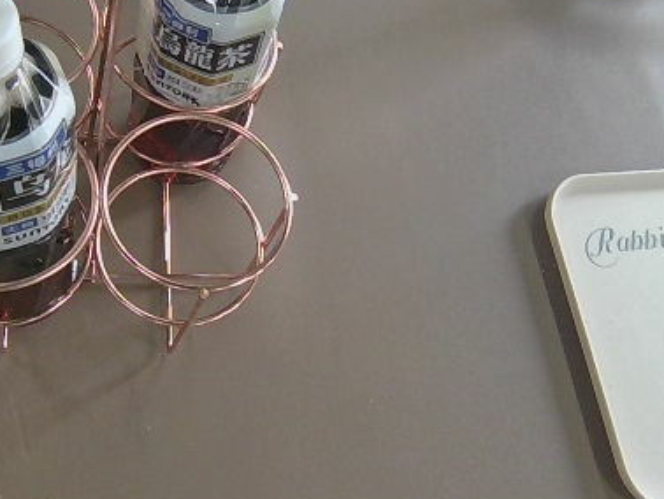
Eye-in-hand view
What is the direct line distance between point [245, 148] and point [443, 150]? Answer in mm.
137
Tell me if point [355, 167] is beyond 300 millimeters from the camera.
Yes.
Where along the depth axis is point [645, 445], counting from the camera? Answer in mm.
523
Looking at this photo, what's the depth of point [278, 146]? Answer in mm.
515
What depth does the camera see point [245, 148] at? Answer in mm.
505
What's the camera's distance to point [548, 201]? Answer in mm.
551
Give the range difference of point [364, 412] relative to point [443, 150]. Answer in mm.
-79
